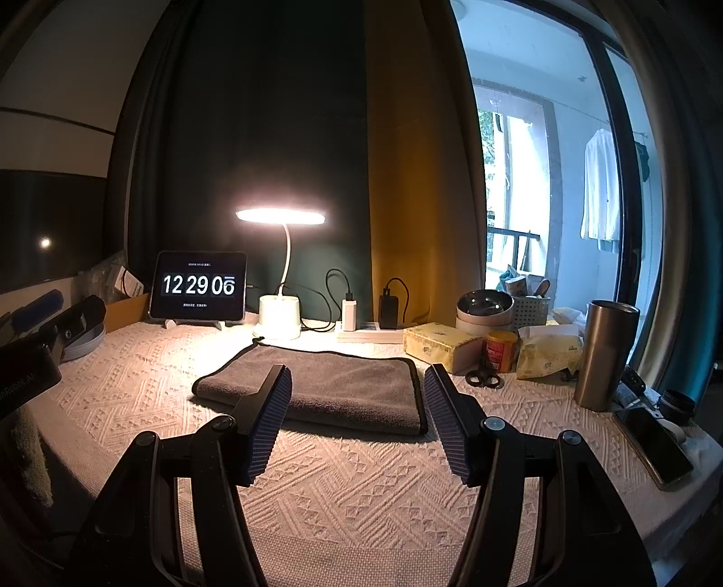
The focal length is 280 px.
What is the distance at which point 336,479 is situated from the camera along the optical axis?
21.5 centimetres

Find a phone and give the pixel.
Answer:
(651,445)

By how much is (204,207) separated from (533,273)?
250.1 centimetres

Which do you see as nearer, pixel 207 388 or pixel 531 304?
pixel 207 388

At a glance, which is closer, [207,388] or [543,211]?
[207,388]

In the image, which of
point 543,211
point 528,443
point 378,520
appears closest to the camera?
point 528,443

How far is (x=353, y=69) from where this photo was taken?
0.52 metres

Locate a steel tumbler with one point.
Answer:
(603, 355)

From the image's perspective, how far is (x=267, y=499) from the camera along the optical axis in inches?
7.08

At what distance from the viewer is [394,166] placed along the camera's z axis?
0.58 m

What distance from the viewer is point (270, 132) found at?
0.57 metres

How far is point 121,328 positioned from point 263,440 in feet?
2.16

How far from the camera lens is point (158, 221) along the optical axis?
633 mm

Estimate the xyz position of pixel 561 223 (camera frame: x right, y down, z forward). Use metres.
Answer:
(1.708, -0.601, 1.821)

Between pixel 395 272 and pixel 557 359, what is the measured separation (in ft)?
1.30

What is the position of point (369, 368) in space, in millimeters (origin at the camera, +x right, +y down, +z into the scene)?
(18, 115, 431)

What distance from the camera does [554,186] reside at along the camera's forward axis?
1.79 meters

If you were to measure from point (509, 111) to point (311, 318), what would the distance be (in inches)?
95.22

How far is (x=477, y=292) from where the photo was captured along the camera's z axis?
1.850ft
